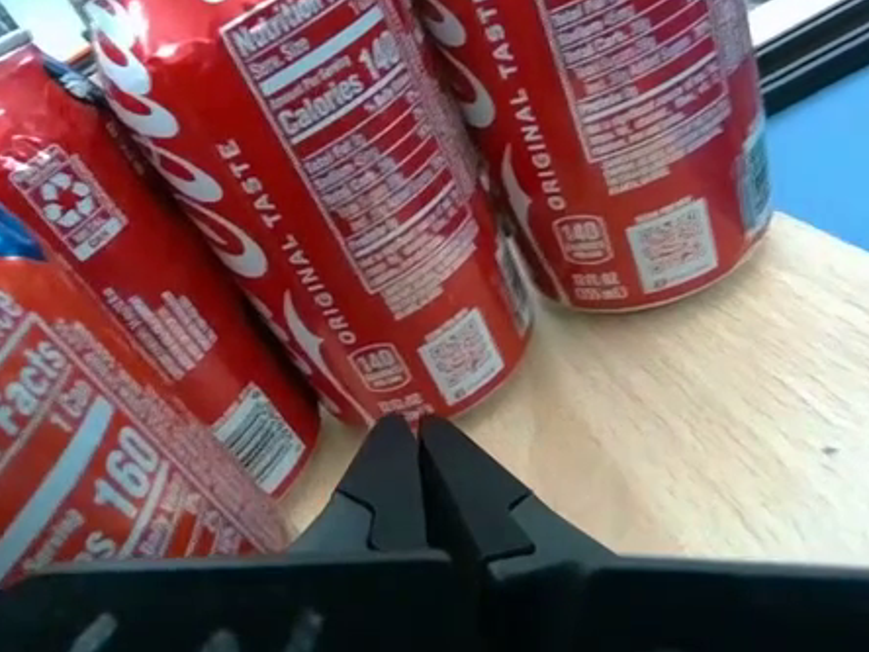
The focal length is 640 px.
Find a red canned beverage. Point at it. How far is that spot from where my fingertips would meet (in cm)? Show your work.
Where the fingertips would meet: at (416, 445), depth: about 10.9 cm
Red canned beverage: at (603, 69), depth: about 12.0 cm
Forward = object depth - fingertip depth = 12.0 - 10.9 = 1.1 cm
Right of the fingertips: about 3.7 cm
Down from the fingertips: about -6.9 cm
Total distance = sqrt(forward^2 + right^2 + down^2) = sqrt(1.1^2 + 3.7^2 + (-6.9)^2) = 7.9 cm
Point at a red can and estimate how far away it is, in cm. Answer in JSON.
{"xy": [6, 124], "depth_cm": 11.1}
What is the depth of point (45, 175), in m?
0.113
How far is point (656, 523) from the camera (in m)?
0.121
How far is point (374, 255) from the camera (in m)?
0.130
